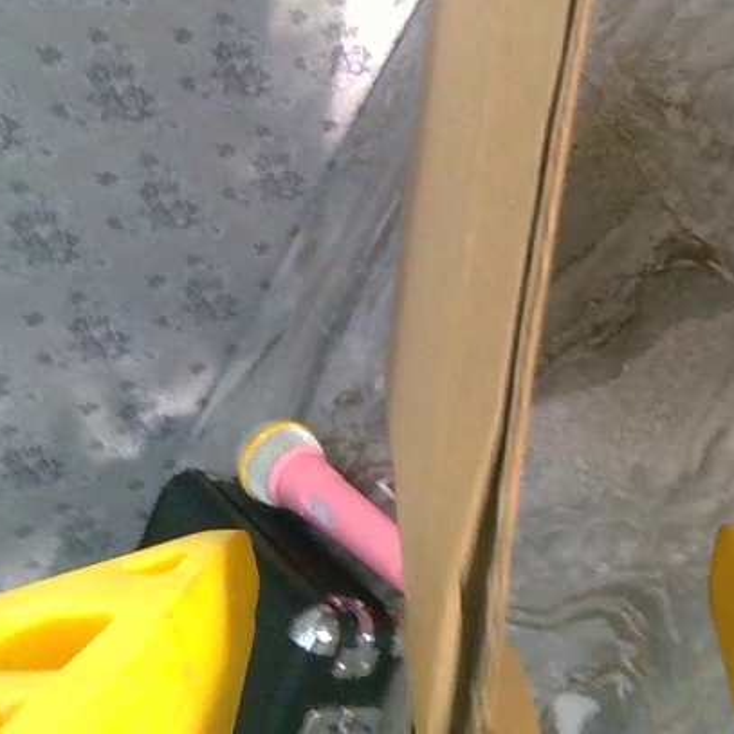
In the image, does the black case near (x=327, y=688) appear up or down from the pink microphone near (x=284, y=471)? Down.
Which way do we move the pink microphone near (x=284, y=471) to line it up with the gripper, right or left in the photo? Right.
Should the robot shift its gripper right or left to make more space between the gripper and the black case near (x=327, y=688)? Right.
